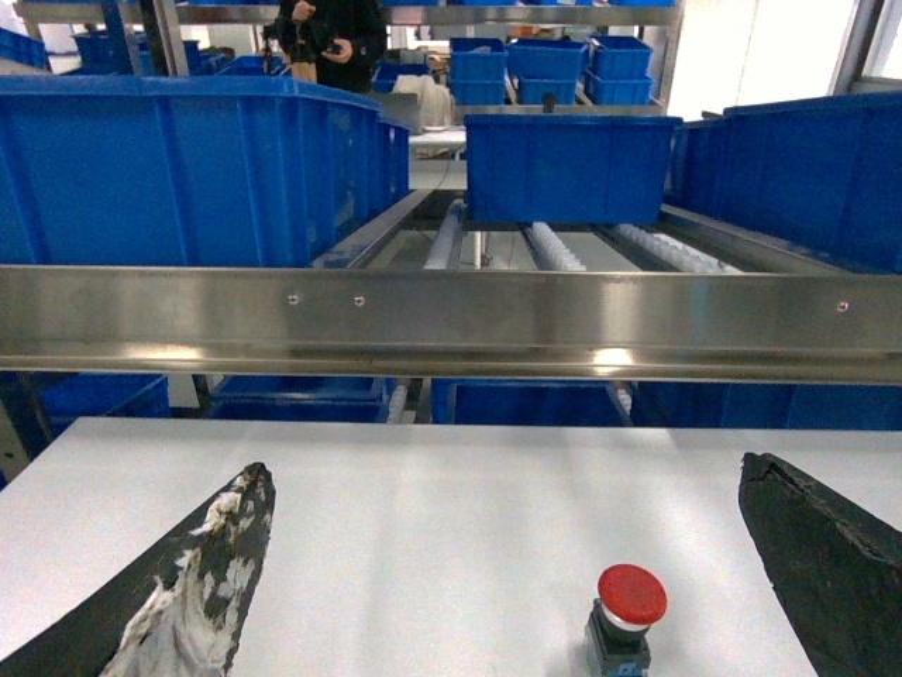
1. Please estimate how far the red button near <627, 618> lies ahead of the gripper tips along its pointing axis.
The fingertips would draw level with the red button near <627, 618> after a forward move of 11.6 centimeters.
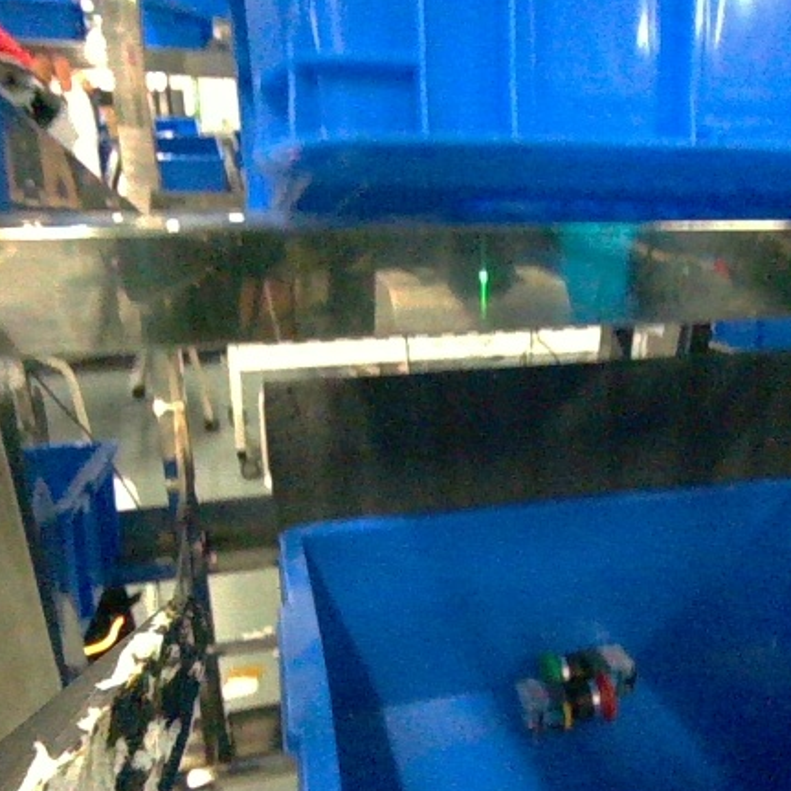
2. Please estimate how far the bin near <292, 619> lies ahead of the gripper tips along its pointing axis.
The fingertips would draw level with the bin near <292, 619> after a forward move of 24.6 centimeters.
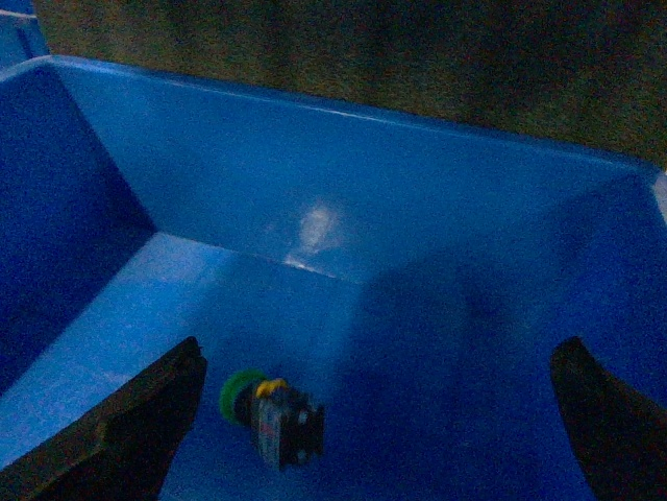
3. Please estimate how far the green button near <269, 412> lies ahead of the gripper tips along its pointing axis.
The fingertips would draw level with the green button near <269, 412> after a forward move of 8.3 centimeters.
